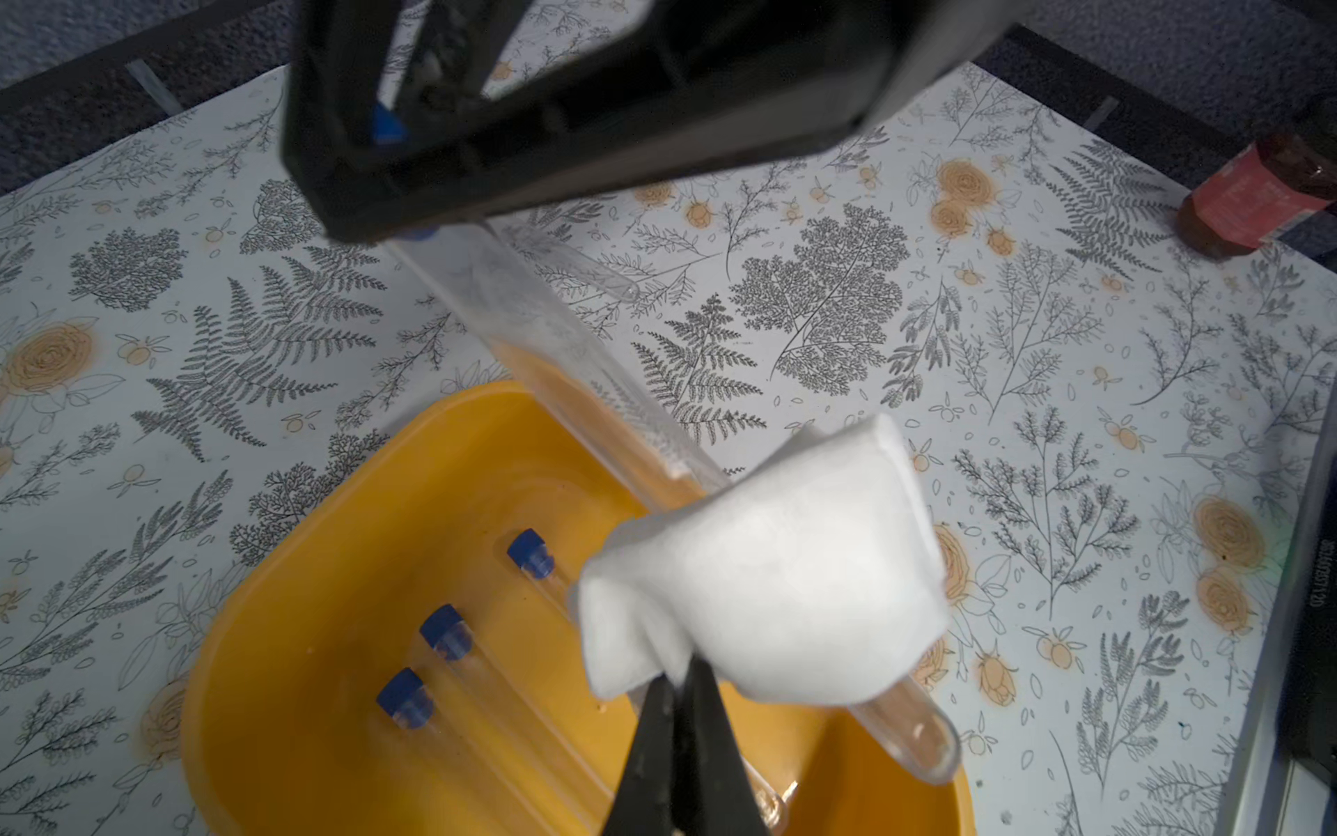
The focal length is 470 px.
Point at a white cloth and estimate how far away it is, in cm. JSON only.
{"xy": [847, 584], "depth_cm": 7.6}
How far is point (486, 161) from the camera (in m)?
0.057
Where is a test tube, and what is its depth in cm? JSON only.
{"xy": [406, 701], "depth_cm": 19.2}
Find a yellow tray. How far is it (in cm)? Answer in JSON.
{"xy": [294, 759], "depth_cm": 16.4}
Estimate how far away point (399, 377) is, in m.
0.265
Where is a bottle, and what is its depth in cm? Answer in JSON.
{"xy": [1228, 198], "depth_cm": 32.2}
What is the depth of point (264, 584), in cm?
16.1
